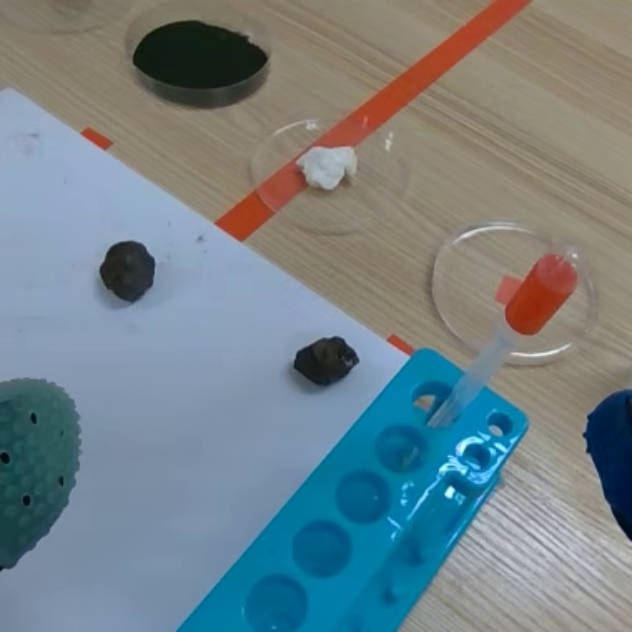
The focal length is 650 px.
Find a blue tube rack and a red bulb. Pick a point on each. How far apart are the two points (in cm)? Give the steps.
Blue tube rack: pixel (335, 582), depth ≈ 20.8 cm
Red bulb: pixel (541, 300), depth ≈ 17.4 cm
Offset across the image ≈ 10.3 cm
Depth offset = 20.8 - 17.4 = 3.4 cm
Distance = √(offset across the image² + depth offset²) = √(10.3² + 3.4²) = 10.8 cm
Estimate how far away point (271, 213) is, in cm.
36.9
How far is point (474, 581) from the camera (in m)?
0.289
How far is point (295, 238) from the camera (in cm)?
36.3
